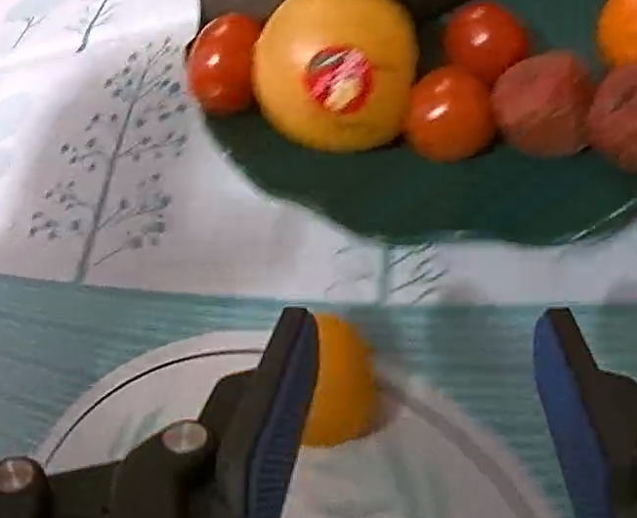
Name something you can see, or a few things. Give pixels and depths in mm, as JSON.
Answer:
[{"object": "small orange fruit", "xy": [341, 390], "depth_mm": 148}, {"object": "sticker", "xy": [335, 67], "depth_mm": 164}]

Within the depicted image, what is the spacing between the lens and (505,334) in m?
0.162

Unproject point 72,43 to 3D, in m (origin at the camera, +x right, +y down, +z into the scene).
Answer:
(-0.150, -0.119, 0.316)

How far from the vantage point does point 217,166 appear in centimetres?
22.9

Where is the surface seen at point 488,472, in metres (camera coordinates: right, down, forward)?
(0.043, 0.059, 0.149)

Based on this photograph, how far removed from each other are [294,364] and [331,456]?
2.78 inches

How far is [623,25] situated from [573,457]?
13.0 cm

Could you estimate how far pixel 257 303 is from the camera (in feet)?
0.647

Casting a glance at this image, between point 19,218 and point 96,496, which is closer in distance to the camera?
point 96,496

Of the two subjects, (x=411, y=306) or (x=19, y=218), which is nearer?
(x=411, y=306)

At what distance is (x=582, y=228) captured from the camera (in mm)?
142

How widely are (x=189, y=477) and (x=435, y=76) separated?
0.451 ft

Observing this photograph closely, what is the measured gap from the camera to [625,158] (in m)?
0.142

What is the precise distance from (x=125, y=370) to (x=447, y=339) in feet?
0.376

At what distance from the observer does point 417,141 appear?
178 millimetres

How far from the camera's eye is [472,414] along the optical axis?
0.157m

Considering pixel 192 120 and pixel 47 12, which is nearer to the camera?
pixel 192 120

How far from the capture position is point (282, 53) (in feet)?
0.562
